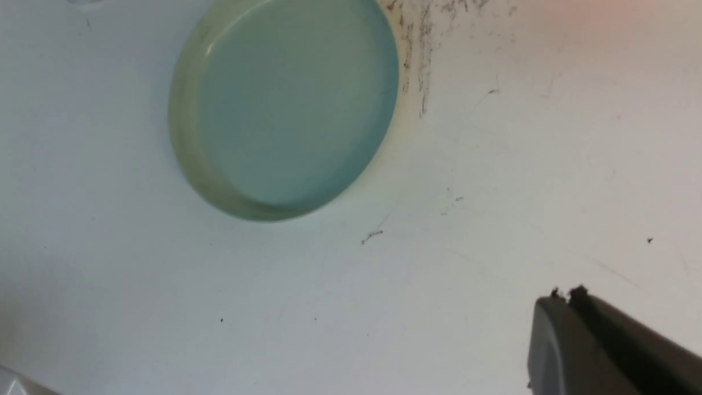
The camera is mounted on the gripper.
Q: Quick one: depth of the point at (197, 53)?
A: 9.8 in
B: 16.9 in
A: B
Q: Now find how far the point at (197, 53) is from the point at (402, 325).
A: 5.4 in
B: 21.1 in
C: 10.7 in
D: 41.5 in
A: C
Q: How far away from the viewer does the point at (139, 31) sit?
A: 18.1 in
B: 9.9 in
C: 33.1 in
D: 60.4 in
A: A
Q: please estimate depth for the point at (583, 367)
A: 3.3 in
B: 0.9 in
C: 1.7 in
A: A
